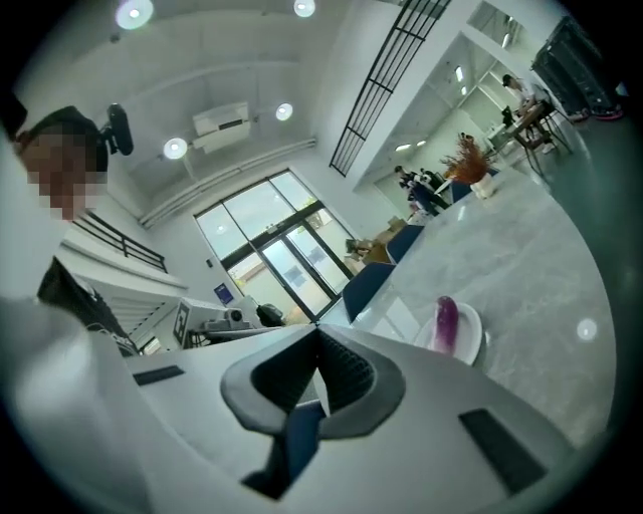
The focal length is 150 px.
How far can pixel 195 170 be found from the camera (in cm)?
321.7

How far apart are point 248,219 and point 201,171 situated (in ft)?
6.754

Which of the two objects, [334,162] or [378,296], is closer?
[378,296]

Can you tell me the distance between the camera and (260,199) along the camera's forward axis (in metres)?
4.374

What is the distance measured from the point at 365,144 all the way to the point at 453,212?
419.9cm

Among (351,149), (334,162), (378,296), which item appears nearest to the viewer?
(378,296)

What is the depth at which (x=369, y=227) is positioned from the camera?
4.793 m

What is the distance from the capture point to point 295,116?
13.061 ft

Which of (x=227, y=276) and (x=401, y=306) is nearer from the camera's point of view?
(x=401, y=306)

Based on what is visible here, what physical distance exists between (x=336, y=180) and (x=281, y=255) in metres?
3.276

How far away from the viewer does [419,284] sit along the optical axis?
0.438 m

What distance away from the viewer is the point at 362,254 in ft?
12.806

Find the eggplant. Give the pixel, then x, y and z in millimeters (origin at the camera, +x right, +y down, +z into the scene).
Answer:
[446,320], at (209, 112, 196)

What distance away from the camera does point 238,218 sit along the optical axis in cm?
400.2

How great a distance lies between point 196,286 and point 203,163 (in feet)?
10.991

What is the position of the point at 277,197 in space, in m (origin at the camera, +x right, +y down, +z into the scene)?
(-1.338, -1.776, 4.553)

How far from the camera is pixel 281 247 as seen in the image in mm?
4124

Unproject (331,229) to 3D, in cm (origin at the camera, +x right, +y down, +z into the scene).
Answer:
(34.4, -75.6, 474.0)
